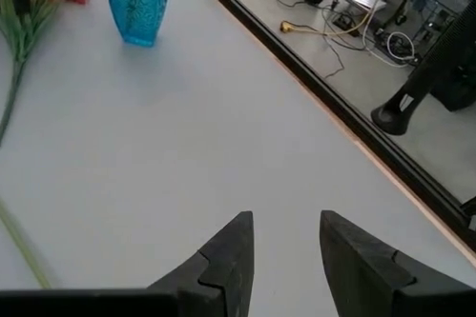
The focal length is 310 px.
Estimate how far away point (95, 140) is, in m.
0.334
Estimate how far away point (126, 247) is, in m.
0.275
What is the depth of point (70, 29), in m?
0.430
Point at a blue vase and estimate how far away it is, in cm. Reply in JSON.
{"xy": [137, 14], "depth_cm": 41.6}
